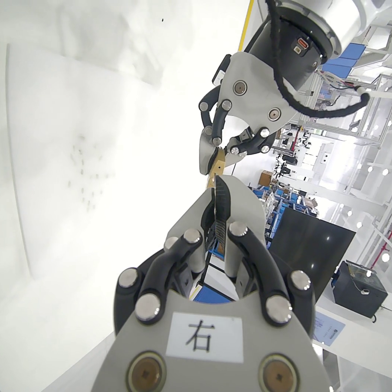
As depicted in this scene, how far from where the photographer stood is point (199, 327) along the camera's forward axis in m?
0.05

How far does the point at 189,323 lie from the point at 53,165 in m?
0.27

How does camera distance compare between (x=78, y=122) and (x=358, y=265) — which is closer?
(x=78, y=122)

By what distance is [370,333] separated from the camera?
242.8 cm

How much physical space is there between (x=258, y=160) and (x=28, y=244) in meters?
5.26

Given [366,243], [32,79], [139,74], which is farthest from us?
[366,243]

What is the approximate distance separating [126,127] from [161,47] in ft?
0.50

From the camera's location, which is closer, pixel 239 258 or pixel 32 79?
pixel 239 258

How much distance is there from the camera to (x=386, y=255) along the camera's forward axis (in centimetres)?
415.7

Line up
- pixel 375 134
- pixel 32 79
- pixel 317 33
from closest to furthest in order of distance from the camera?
pixel 317 33 < pixel 32 79 < pixel 375 134

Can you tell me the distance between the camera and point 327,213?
19.112 feet

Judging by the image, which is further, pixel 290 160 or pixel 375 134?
pixel 290 160

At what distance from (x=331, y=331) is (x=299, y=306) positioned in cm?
418.3

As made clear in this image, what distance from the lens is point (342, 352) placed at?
2715mm

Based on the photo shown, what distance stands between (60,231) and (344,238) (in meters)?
2.49

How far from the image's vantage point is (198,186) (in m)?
0.60

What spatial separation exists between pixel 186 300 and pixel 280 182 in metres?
7.58

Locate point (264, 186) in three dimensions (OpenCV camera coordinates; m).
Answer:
(2.496, -0.329, 6.183)

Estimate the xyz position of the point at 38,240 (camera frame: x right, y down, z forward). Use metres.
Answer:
(-0.227, 0.065, 0.253)

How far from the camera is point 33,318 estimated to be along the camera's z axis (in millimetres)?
285

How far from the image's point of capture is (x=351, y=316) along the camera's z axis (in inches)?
104.07

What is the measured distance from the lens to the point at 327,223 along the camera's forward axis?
190.6 centimetres

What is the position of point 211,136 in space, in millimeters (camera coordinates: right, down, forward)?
(17, -61, 182)
